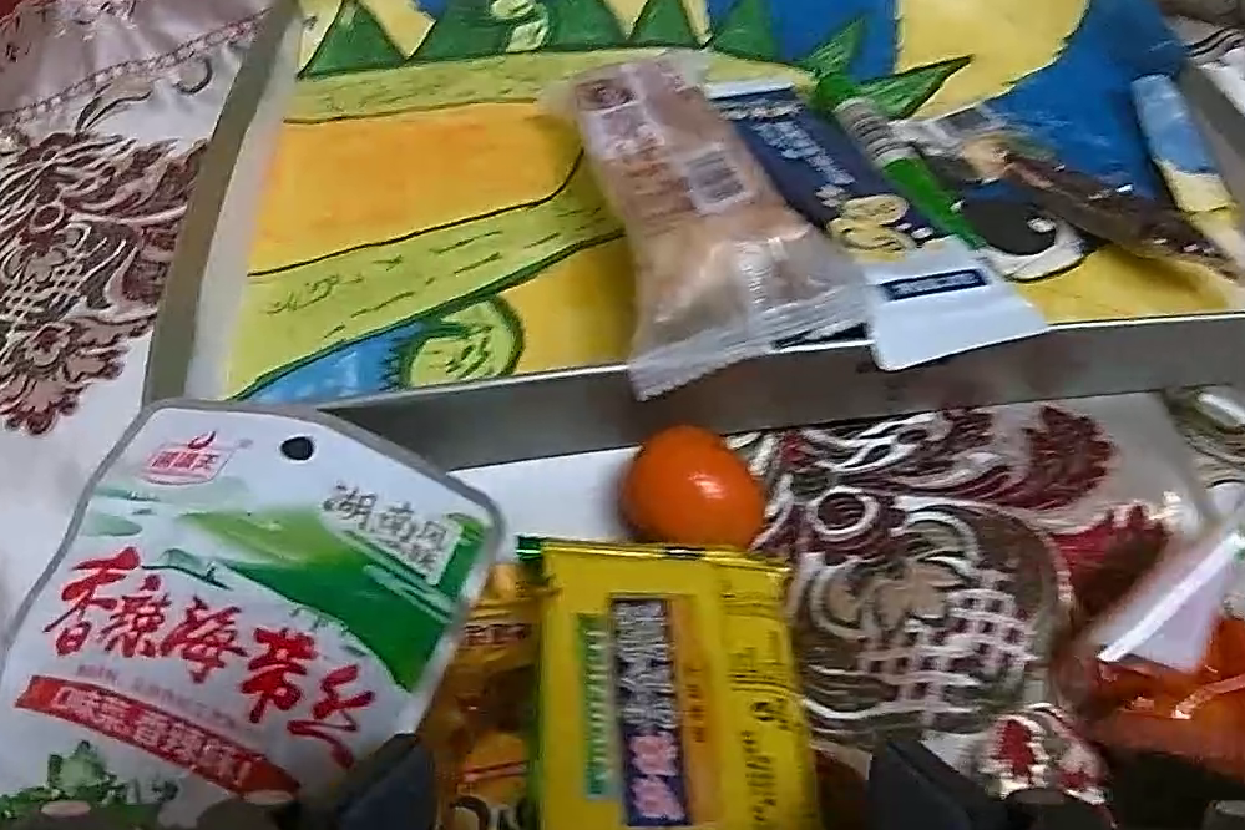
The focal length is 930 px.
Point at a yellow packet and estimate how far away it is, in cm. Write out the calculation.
Location: (672, 734)
Edges: (536, 787), (813, 776)
Size in pixels = √((813 - 536)² + (787 - 776)²) = 277 px
True size ≈ 5.1 cm
Depth = focal length · true size / size in pixels = 930 · 5.1 / 277 = 17.1 cm
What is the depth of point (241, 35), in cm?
35.4
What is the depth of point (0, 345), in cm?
25.1
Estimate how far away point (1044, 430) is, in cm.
22.2
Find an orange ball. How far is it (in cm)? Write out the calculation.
Location: (692, 489)
Edges: (620, 482), (763, 491)
Size in pixels = √((763 - 620)² + (491 - 482)²) = 143 px
True size ≈ 3.3 cm
Depth = focal length · true size / size in pixels = 930 · 3.3 / 143 = 21.5 cm
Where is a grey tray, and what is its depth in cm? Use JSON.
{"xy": [1010, 367], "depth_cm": 22.4}
